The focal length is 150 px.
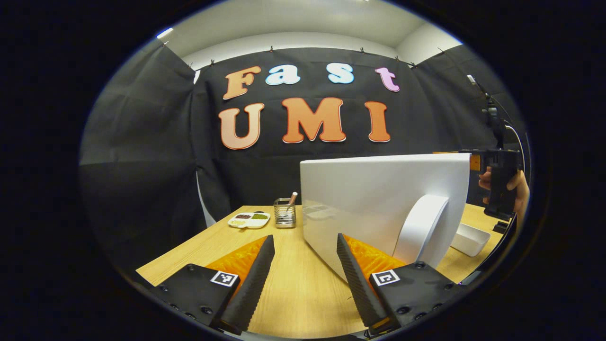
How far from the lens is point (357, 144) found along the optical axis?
0.855m

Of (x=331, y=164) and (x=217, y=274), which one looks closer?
(x=217, y=274)

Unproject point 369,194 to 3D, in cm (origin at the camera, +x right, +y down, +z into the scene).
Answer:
(8.2, 3.0, 16.9)

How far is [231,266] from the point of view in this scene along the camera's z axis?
81 mm

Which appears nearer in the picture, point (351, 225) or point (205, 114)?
point (351, 225)

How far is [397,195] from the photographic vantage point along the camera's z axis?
0.430 ft

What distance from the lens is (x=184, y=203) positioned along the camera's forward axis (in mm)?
676

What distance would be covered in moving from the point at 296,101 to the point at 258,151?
16.17 inches

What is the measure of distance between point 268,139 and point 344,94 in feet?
1.925

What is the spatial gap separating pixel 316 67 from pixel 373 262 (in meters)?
1.153

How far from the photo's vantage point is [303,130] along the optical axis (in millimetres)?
857

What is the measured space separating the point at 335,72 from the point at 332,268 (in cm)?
115.9

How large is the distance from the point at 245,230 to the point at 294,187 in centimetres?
47.1

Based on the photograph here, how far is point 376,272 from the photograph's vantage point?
2.78 inches

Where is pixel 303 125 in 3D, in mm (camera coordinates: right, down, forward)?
(7, -312, 843)

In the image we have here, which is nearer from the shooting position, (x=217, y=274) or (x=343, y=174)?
(x=217, y=274)

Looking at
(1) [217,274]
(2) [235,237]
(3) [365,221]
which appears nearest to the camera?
(1) [217,274]

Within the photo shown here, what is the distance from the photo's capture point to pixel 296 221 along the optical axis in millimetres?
574

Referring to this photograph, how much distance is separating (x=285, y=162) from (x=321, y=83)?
63.6 centimetres

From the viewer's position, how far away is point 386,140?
2.734ft

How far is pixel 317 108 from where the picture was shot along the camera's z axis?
83.4 centimetres

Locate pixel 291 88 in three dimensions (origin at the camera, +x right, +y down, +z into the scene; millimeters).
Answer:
(-63, -600, 816)

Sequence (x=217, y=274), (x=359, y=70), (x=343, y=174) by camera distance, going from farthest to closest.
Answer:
(x=359, y=70) > (x=343, y=174) > (x=217, y=274)
